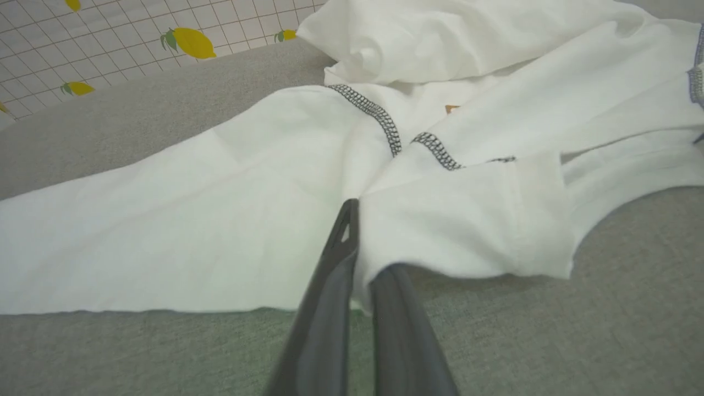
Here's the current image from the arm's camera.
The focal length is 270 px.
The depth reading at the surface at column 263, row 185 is 6.5 inches.
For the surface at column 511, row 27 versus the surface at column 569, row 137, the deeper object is the surface at column 511, row 27.
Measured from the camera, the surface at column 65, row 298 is 5.4 inches away.
